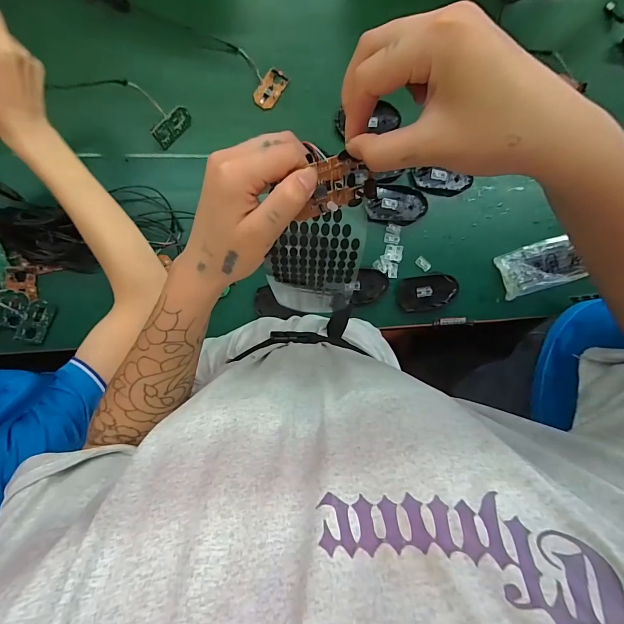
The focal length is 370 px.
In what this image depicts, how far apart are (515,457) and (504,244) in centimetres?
60.1

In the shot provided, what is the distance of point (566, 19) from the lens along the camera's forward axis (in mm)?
806

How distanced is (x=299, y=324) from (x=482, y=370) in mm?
495

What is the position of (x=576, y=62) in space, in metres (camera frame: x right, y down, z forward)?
(0.585, -0.554, 0.836)

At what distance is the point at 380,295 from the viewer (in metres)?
0.667

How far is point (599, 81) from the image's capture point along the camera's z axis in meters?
0.832

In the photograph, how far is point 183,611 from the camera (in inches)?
5.71

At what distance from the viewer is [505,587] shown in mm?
155

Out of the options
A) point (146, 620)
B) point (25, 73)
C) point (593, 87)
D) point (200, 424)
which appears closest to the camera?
point (146, 620)

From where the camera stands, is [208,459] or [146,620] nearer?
[146,620]

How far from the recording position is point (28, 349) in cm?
55.9

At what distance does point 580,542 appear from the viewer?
173 millimetres

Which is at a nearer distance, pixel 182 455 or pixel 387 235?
pixel 182 455

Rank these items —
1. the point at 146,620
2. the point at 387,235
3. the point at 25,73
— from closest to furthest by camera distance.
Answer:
the point at 146,620
the point at 25,73
the point at 387,235

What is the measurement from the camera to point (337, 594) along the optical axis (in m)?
0.148

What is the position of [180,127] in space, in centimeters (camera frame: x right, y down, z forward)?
(-21.4, -29.9, 57.5)

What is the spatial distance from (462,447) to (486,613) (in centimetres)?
7.9

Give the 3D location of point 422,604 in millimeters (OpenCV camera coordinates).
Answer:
(43, 114, 149)

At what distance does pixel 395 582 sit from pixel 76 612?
0.450ft

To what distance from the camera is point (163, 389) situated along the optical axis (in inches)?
12.12

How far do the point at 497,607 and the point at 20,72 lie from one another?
21.51 inches

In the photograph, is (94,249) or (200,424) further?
(94,249)

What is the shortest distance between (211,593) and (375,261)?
56.6 centimetres
